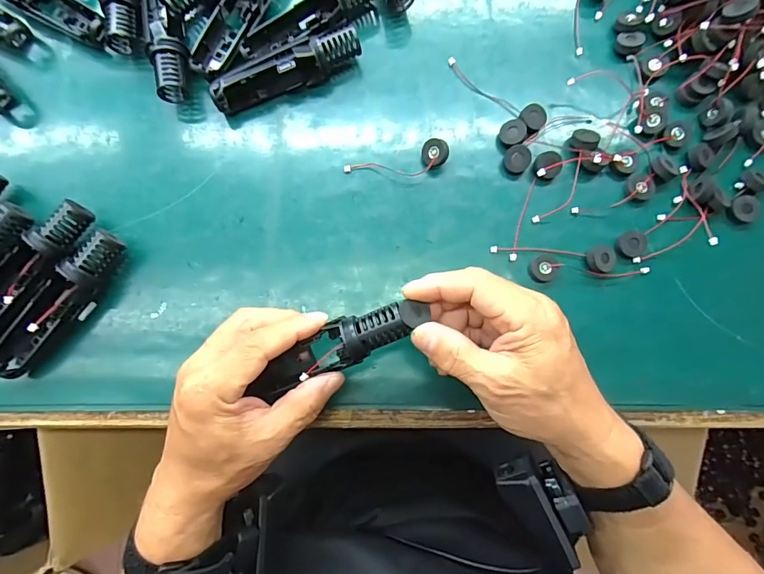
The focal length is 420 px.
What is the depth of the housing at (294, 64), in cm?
33.5
